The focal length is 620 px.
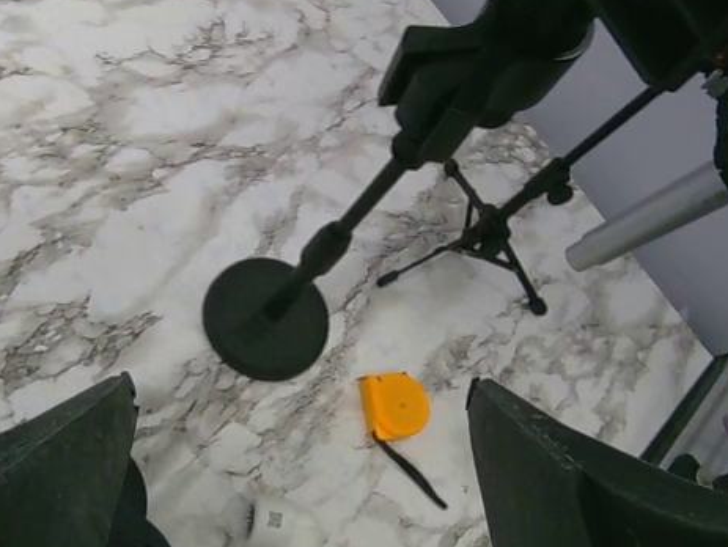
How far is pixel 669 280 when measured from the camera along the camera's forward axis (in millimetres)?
823

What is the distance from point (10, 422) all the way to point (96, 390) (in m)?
0.339

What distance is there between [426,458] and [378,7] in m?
0.553

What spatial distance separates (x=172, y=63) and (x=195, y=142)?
9.3 centimetres

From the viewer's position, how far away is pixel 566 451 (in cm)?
9.7

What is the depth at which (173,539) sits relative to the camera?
41.4cm

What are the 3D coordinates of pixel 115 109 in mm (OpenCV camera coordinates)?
(-224, -148, 551)

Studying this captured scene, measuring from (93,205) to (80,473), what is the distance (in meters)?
0.434

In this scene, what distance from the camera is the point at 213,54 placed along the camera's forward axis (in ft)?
2.070

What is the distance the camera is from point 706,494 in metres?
0.082

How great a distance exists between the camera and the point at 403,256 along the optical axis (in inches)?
24.58

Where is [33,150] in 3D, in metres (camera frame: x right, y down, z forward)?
(-0.272, -0.102, 0.497)

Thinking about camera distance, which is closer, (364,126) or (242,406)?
(242,406)

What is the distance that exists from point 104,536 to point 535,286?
2.032 ft

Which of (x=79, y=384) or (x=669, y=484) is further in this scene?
(x=79, y=384)

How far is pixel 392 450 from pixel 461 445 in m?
0.076

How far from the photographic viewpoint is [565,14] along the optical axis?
0.267 metres

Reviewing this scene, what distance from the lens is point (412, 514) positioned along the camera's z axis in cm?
50.5

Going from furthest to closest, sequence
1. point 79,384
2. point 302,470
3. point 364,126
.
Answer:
1. point 364,126
2. point 302,470
3. point 79,384

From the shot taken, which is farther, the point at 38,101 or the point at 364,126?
the point at 364,126

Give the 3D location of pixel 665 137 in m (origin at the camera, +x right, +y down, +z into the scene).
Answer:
(0.353, -0.158, 0.753)

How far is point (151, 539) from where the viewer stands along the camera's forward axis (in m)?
0.231

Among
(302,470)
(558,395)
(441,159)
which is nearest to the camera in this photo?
(441,159)
